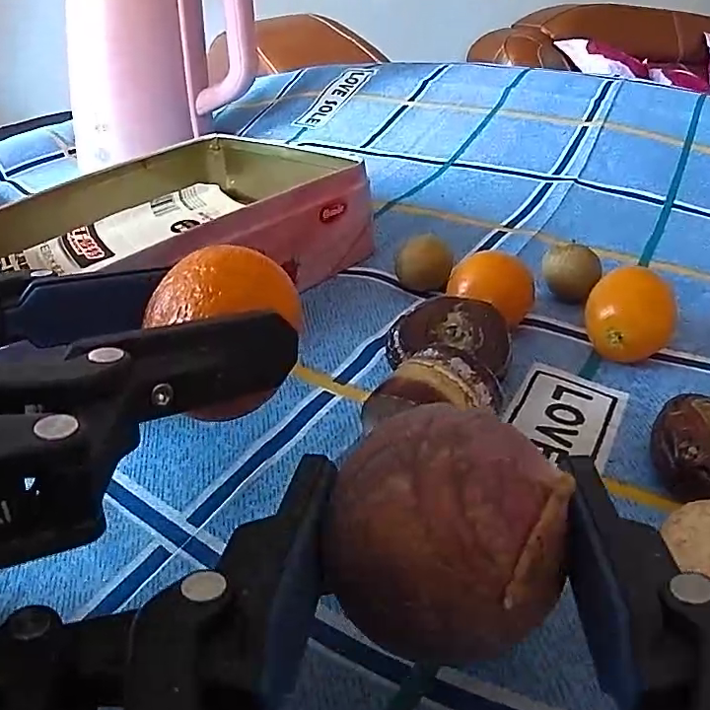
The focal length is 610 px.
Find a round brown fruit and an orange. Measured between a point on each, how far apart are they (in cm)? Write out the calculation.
Round brown fruit: at (443, 539), depth ≈ 8.8 cm
Orange: at (629, 317), depth ≈ 21.2 cm
Offset in the image plane ≈ 7.5 cm
Depth offset = 21.2 − 8.8 = 12.4 cm
Total distance = √(offset in the image plane² + depth offset²) = √(7.5² + 12.4²) = 14.5 cm
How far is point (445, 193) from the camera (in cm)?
37.8
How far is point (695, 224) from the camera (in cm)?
33.4
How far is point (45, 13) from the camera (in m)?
1.707
